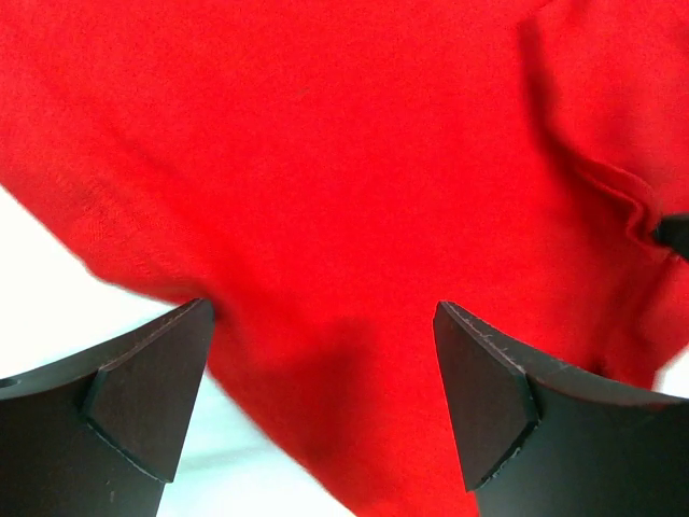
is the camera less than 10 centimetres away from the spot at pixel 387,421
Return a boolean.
False
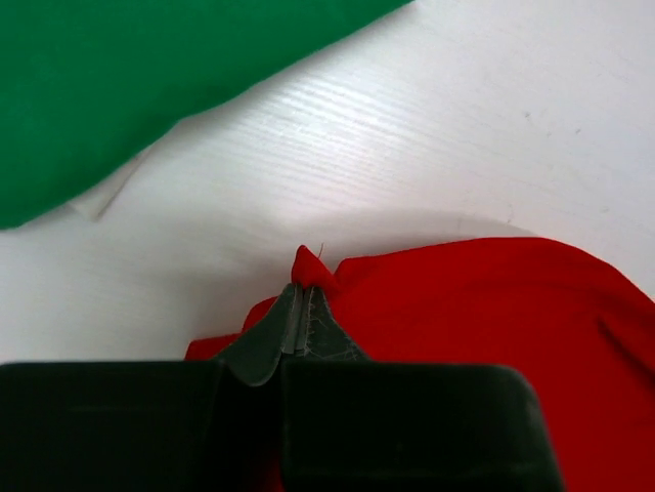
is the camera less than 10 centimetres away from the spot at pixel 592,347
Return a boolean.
False
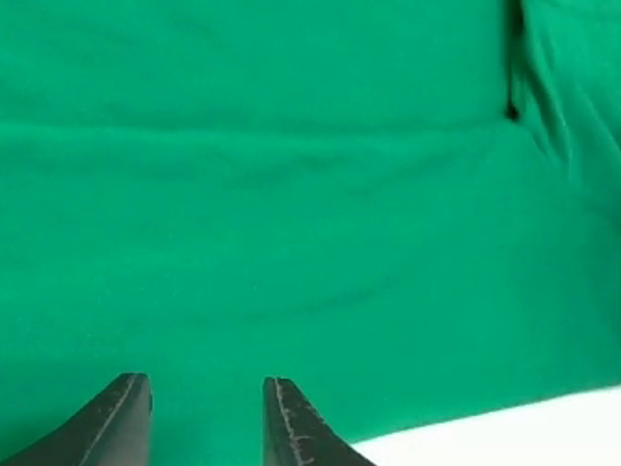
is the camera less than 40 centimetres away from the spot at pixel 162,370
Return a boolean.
True
